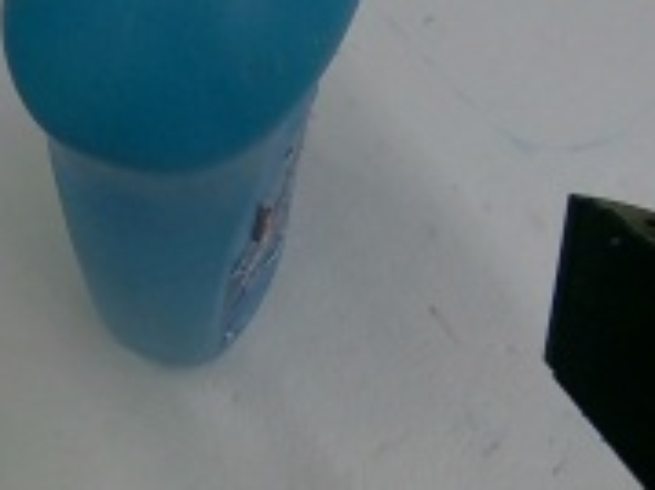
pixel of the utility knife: not in the image
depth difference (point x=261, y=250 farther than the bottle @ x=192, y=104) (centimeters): 7.8
